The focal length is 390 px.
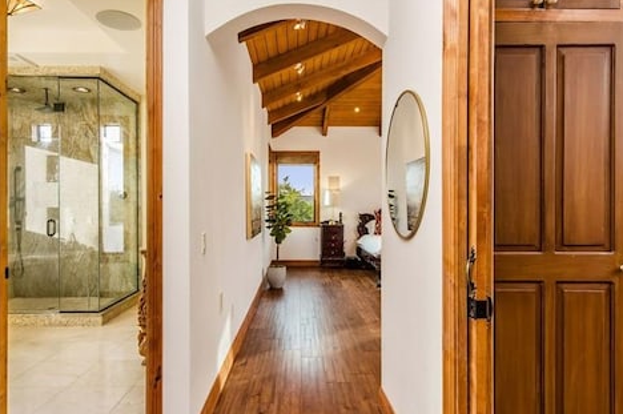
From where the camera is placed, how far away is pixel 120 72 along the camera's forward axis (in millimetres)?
4484

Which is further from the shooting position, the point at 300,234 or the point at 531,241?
the point at 300,234

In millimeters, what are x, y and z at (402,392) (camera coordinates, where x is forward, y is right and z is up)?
(2090, 476, -981)

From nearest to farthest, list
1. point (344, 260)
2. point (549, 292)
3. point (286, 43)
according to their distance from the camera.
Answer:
1. point (549, 292)
2. point (286, 43)
3. point (344, 260)

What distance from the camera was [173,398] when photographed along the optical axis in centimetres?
190

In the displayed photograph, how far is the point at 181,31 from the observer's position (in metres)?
1.92

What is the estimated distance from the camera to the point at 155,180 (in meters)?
1.90

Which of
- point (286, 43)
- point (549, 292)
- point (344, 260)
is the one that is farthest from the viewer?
point (344, 260)

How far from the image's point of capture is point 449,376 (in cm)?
139

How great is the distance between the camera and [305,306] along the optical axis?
511 cm

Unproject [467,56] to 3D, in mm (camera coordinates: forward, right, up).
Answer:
(1318, 513, 498)

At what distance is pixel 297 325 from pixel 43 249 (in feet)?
10.3

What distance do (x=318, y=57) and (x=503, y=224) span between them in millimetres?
4050

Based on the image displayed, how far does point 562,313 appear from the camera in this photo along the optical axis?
1.73 meters

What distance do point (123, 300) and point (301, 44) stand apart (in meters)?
3.76

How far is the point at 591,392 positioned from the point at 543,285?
0.50m

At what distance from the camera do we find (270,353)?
344 cm

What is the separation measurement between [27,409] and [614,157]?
11.4 ft

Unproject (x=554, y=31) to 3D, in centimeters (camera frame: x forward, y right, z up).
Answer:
(172, 103, 75)

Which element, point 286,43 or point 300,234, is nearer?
point 286,43

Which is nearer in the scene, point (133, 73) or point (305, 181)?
point (133, 73)

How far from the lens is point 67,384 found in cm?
273

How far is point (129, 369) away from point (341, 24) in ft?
9.91
